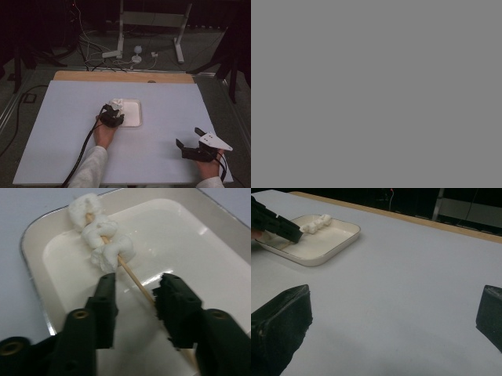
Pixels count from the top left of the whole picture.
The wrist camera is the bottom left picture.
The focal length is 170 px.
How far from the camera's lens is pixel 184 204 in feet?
0.517

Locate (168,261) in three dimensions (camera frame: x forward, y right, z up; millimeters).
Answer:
(131, 33, 15)

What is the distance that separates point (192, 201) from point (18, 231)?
0.506ft

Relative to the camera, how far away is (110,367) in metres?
0.095

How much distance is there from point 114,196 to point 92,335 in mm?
128

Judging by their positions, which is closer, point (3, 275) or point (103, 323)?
point (103, 323)

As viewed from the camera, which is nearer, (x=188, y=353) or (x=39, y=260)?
(x=188, y=353)

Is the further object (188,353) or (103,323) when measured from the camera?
(188,353)

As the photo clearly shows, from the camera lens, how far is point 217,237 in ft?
0.467

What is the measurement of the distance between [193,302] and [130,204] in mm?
120

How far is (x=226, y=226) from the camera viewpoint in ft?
0.443

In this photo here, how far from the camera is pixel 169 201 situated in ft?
0.535

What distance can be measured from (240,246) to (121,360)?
0.397 ft

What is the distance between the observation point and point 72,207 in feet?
0.419

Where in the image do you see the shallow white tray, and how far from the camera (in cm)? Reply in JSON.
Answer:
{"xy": [232, 247], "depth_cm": 13.5}

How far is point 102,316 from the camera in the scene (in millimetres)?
67

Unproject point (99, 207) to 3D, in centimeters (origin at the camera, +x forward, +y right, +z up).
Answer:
(12.6, -2.0, 5.5)

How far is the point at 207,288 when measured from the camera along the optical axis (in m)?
0.121
